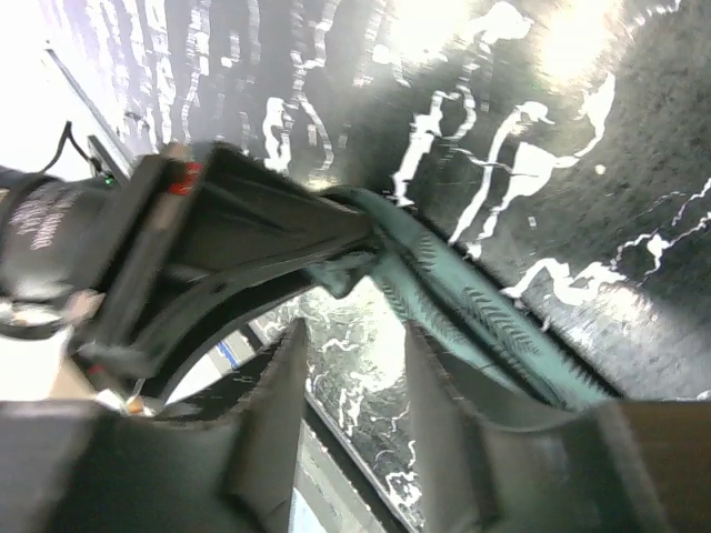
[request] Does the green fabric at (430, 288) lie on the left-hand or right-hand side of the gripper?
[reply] right
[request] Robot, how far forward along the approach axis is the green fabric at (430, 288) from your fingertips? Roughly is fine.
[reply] about 4 cm
